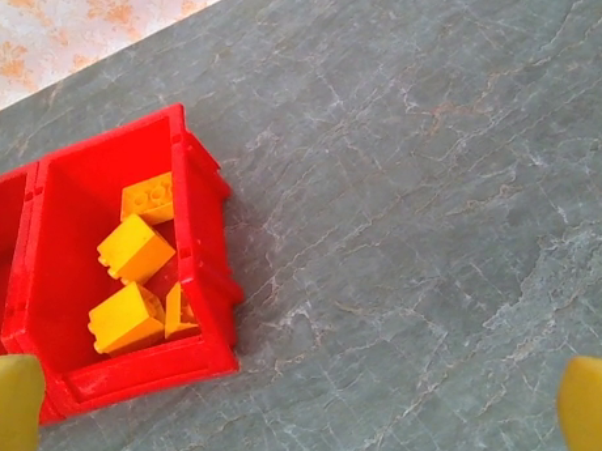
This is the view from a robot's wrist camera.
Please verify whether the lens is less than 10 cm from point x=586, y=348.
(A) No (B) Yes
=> A
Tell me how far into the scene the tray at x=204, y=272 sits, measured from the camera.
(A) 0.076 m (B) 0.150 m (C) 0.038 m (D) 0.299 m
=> D
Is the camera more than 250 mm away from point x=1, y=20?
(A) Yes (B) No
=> A
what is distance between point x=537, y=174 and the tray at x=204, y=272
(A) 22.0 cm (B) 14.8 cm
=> A
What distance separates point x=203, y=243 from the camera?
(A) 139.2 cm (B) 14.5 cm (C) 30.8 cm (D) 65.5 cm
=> C
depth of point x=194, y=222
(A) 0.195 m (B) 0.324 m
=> B
